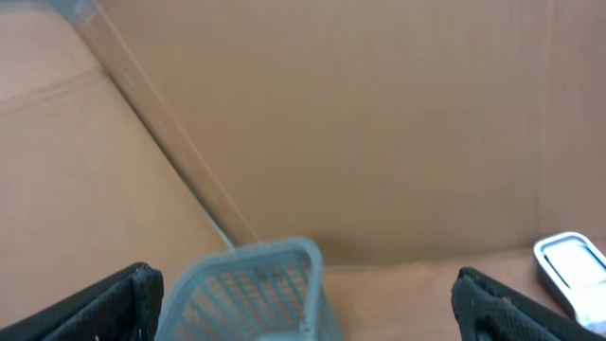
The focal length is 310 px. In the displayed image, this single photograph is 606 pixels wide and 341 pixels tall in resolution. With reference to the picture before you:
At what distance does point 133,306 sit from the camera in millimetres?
84

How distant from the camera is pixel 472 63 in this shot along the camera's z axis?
0.46 m

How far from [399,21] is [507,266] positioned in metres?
0.54

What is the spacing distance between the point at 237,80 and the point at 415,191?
413 millimetres

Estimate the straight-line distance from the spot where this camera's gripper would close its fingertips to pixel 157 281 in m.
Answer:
0.05

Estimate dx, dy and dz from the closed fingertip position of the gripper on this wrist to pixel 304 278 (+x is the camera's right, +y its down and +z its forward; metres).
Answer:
(0.002, 0.163, 0.471)

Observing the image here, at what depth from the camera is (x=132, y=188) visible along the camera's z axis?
0.66 meters

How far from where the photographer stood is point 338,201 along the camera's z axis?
69.0 centimetres

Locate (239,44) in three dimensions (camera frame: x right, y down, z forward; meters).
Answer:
(-0.112, -0.219, 0.529)

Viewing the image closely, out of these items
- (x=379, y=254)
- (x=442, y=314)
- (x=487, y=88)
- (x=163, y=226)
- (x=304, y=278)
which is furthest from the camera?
(x=379, y=254)

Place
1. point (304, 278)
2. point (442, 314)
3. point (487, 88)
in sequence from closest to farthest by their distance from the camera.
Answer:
point (487, 88), point (304, 278), point (442, 314)

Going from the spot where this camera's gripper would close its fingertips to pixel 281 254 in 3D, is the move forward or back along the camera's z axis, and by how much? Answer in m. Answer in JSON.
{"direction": "forward", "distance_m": 0.442}

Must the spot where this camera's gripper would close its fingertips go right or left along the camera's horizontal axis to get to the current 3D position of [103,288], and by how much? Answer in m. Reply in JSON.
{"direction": "left", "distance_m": 0.047}

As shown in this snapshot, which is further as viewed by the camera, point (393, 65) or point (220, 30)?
point (220, 30)

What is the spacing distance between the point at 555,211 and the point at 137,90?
2.847 feet

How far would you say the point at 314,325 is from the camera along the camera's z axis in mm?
398

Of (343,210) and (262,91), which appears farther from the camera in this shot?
(343,210)

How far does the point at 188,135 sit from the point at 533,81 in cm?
64.2

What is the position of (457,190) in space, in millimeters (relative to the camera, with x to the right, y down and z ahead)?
(303, 39, 603)

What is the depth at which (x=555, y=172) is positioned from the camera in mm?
539

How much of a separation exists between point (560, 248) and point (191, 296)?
67.3cm

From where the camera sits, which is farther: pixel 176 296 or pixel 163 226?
pixel 163 226

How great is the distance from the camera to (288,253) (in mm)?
531

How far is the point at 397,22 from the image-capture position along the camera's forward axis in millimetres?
453

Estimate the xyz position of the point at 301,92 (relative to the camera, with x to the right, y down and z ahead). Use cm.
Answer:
(-0.4, -14.2, 55.6)

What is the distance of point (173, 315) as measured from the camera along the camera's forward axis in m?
0.54

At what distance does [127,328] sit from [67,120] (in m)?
0.65
